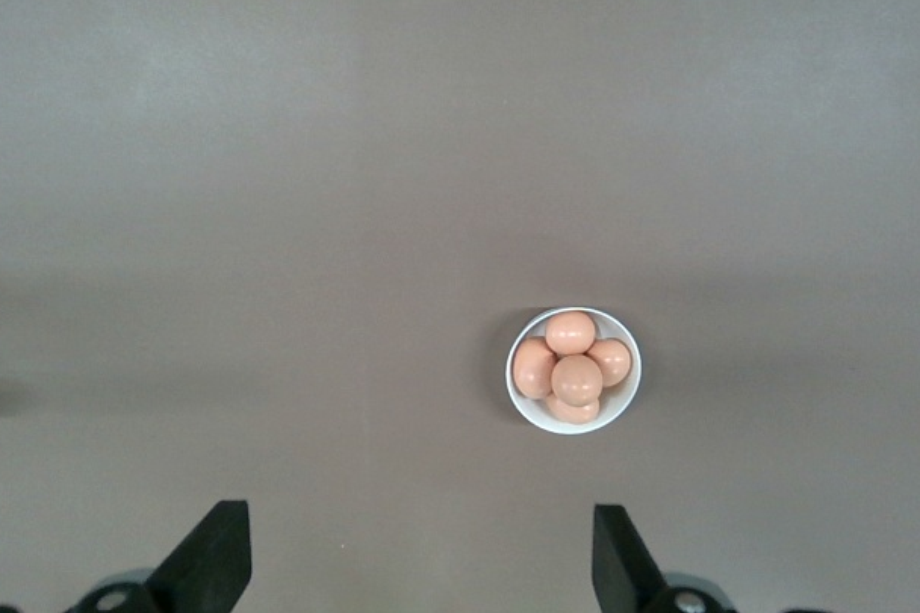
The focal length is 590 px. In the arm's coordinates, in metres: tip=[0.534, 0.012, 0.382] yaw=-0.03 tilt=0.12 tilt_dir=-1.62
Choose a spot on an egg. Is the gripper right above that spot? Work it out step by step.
Egg: at (571, 330)
Spot straight below the gripper: (449, 272)
Offset right in the image ≈ 0.104 m
Offset up in the image ≈ -0.044 m
Image right, in the arm's axes = (cos(yaw), sin(yaw)) = (cos(-0.03), sin(-0.03)) = (1.000, -0.030)
Image up, in the arm's axes = (-sin(yaw), cos(yaw)) = (0.030, 1.000)
Move = offset right · image right + offset up · image up = 0.104 · (1.000, -0.030) + (-0.044) · (0.030, 1.000) = (0.103, -0.047) m
New position = tip + move = (0.534, 0.012) + (0.103, -0.047) = (0.637, -0.035) m
Length of the move = √(0.103² + (-0.047)²) = 0.113 m
Lined up (within 0.02 m)? 0.113 ≥ 0.02, so no
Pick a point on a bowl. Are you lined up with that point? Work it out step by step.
Bowl: at (615, 400)
Spot straight below the gripper: (449, 272)
Offset right in the image ≈ 0.148 m
Offset up in the image ≈ -0.114 m
Image right, in the arm's axes = (cos(yaw), sin(yaw)) = (cos(-0.03), sin(-0.03)) = (1.000, -0.030)
Image up, in the arm's axes = (-sin(yaw), cos(yaw)) = (0.030, 1.000)
Move = offset right · image right + offset up · image up = 0.148 · (1.000, -0.030) + (-0.114) · (0.030, 1.000) = (0.145, -0.118) m
New position = tip + move = (0.534, 0.012) + (0.145, -0.118) = (0.679, -0.106) m
Length of the move = √(0.145² + (-0.118)²) = 0.187 m
Lined up (within 0.02 m)? 0.187 ≥ 0.02, so no
